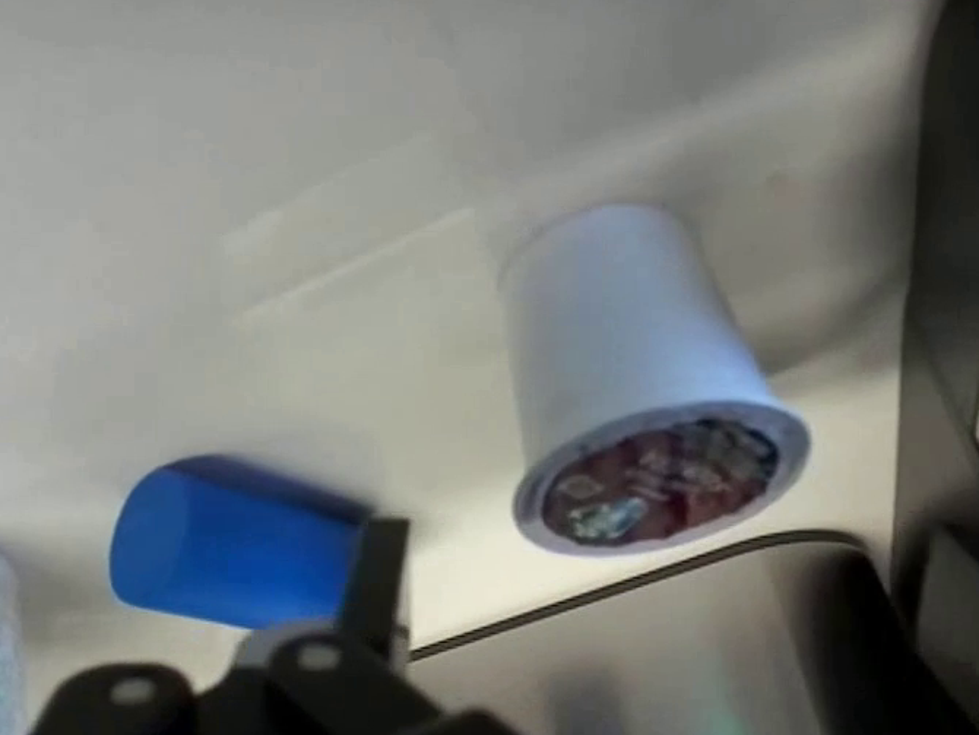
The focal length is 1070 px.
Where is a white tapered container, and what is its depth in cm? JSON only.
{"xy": [624, 323], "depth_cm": 16.2}
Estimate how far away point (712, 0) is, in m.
0.146
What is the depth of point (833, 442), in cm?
27.4
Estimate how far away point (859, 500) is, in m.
0.309
